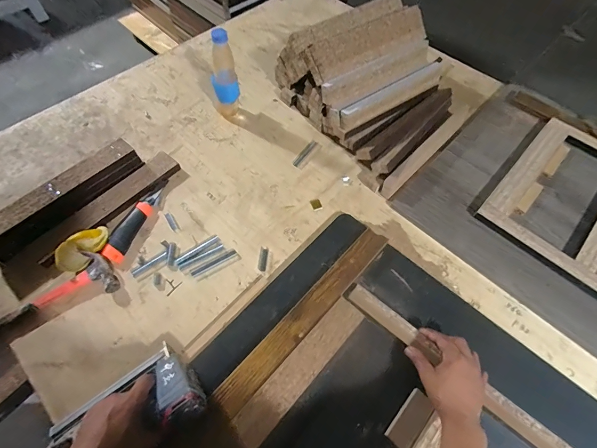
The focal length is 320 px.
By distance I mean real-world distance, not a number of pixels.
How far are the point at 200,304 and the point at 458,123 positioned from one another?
2.334 feet

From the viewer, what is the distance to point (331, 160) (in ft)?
2.383

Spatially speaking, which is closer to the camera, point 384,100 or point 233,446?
point 233,446

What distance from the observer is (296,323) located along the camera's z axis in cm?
51.6

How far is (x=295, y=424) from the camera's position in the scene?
1.495 ft

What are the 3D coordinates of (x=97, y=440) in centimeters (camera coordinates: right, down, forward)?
(-23.2, 25.0, 36.5)

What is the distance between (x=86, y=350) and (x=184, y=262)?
20.4 centimetres

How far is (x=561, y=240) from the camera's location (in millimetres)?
618

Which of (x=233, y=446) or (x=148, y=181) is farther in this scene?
(x=148, y=181)

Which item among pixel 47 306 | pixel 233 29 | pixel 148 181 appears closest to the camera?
pixel 47 306

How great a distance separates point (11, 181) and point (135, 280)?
15.15 inches

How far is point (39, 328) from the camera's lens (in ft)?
1.730

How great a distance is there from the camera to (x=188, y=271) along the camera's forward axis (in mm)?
588

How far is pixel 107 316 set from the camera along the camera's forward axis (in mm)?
545

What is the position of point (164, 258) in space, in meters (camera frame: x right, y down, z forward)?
(-0.253, 0.066, 0.597)

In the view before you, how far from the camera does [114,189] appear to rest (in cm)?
64.9

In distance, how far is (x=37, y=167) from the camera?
0.695m

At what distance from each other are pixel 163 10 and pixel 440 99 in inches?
83.11

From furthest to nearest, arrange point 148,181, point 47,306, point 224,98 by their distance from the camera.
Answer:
point 224,98 → point 148,181 → point 47,306

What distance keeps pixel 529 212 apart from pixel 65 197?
36.27 inches

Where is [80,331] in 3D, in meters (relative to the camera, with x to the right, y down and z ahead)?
(-0.366, 0.180, 0.532)

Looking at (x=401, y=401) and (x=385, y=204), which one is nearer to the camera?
(x=401, y=401)

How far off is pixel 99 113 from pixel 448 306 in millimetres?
894
